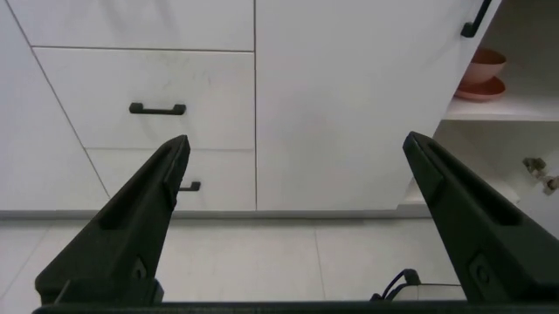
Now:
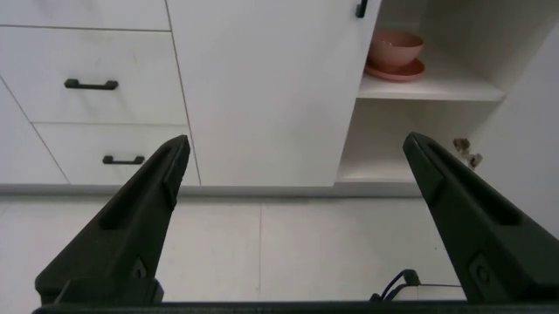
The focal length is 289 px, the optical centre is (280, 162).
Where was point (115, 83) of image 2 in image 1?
[183, 107]
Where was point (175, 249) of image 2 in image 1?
[232, 279]
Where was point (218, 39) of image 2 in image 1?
[305, 60]
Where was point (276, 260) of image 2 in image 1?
[342, 290]
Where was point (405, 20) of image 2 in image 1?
hidden
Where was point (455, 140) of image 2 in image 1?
[526, 160]
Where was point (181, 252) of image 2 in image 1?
[239, 283]
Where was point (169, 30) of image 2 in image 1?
[253, 50]
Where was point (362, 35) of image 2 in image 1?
[463, 55]
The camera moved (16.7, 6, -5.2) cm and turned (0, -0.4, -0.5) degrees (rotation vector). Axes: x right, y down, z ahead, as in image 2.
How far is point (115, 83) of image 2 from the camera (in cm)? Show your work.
In image 1: (183, 107)
Lens distortion: small
Corrected for the turn = (183, 107) rotated by (0, 0.4, 0.5) degrees = (186, 106)
Disparity in x = 186 - 115 = 71 px
Pixels from centre = 186 - 280 = -94 px
Depth = (focal length * move right - pixels from centre * move ahead) / disparity = (289 * 16.7 - (-94) * (-5.2)) / 71 = (4826.3 - 488.8) / 71 = 4337.5 / 71 = 61.1 cm
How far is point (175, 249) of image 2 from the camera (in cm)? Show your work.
In image 1: (232, 279)
Lens distortion: small
Corrected for the turn = (232, 279) rotated by (0, 0.4, 0.5) degrees = (233, 278)
Disparity in x = 233 - 175 = 58 px
Pixels from centre = 233 - 280 = -47 px
Depth = (focal length * move right - pixels from centre * move ahead) / disparity = (289 * 16.7 - (-47) * (-5.2)) / 58 = (4826.3 - 244.4) / 58 = 4581.9 / 58 = 79.0 cm
